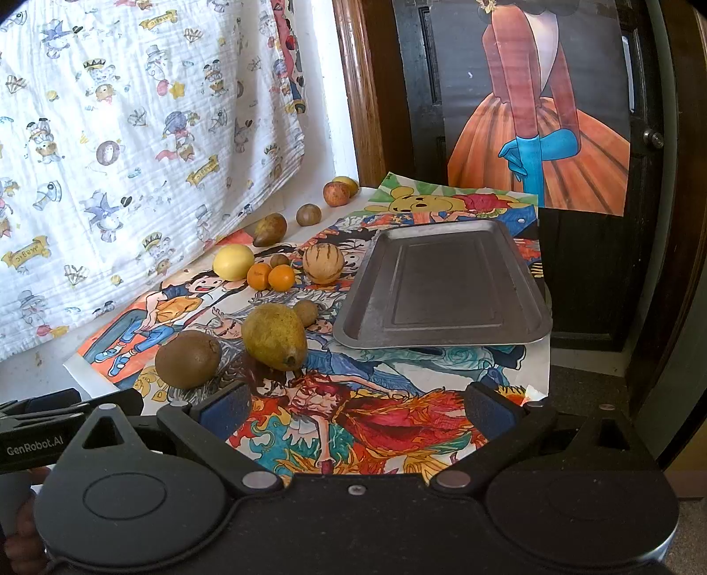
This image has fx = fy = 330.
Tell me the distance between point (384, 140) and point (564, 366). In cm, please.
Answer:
95.7 centimeters
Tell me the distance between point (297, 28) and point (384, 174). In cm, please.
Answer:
44.6 centimeters
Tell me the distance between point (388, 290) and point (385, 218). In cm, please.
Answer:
24.3 centimeters
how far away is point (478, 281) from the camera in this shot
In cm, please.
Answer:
36.1 centimeters
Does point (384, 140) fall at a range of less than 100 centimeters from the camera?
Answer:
yep
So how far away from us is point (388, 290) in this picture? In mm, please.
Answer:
380 millimeters
